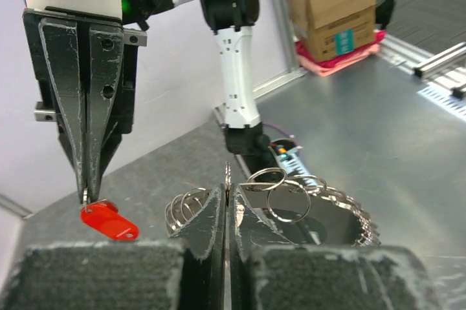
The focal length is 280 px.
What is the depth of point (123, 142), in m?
0.893
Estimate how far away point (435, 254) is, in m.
0.451
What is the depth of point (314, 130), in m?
0.715
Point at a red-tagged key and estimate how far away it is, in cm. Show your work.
Position in the image: (99, 216)
Edges: (87, 206), (137, 235)
Apparent size = √((137 − 87)² + (235 − 206)²) = 58 px
Physical size ≈ 4.3 cm
Depth = focal length × physical size / apparent size = 280 × 4.3 / 58 = 20.8 cm
